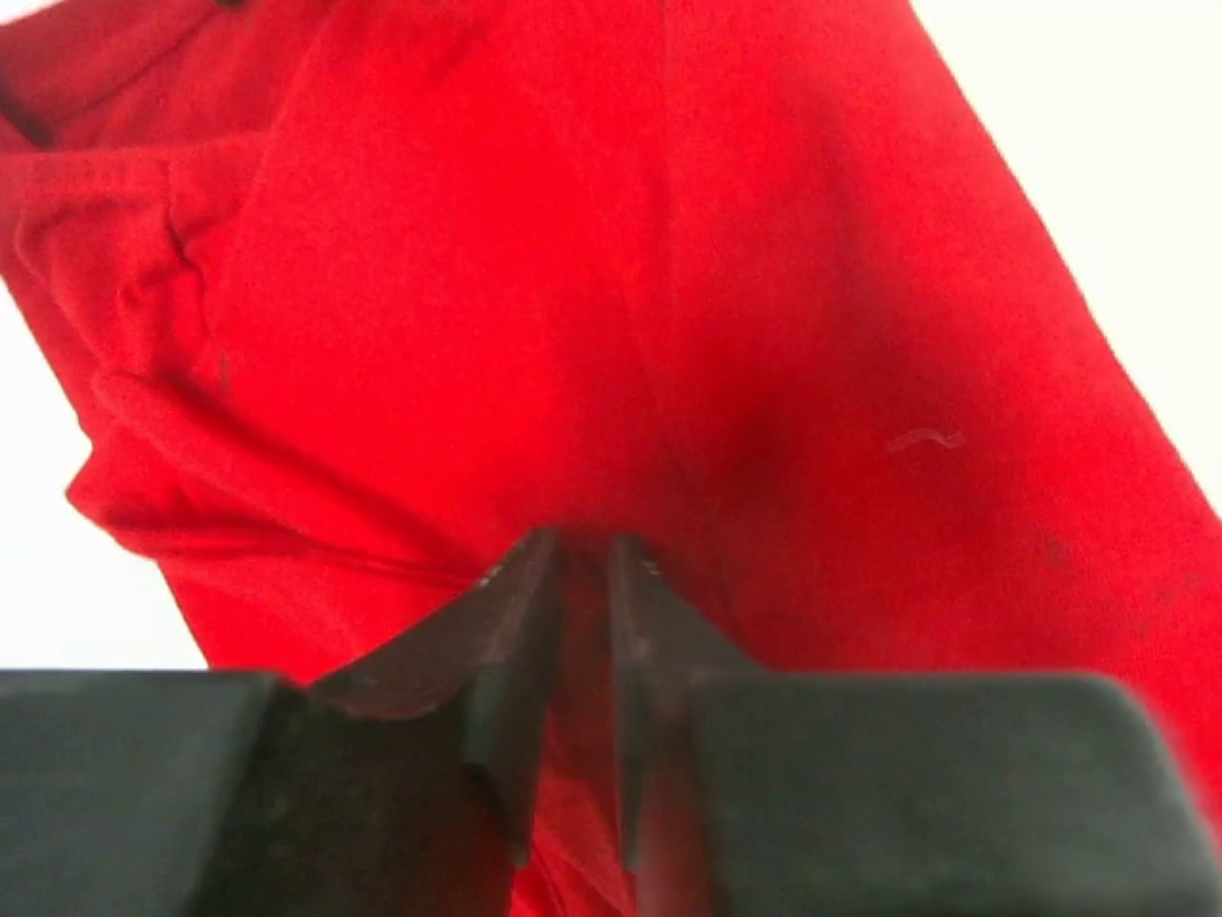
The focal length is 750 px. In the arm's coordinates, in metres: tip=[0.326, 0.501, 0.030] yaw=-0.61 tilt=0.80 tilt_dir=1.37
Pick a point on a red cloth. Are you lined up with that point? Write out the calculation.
Red cloth: at (392, 285)
Going straight down, the gripper lands at: (579, 553)
Offset right in the picture: about -0.034 m
Offset up in the picture: about 0.052 m
Picture right, in the arm's axes = (cos(yaw), sin(yaw)) = (cos(-0.61), sin(-0.61)) = (0.820, -0.573)
Picture up, in the arm's axes = (-sin(yaw), cos(yaw)) = (0.573, 0.820)
Move = offset right * picture right + offset up * picture up = -0.034 * (0.820, -0.573) + 0.052 * (0.573, 0.820) = (0.002, 0.062) m
Target = tip + move = (0.326, 0.501) + (0.002, 0.062) = (0.328, 0.563) m
Distance to move = sqrt(0.002^2 + 0.062^2) = 0.062 m
Lined up (within 0.02 m)? 0.062 >= 0.02, so no
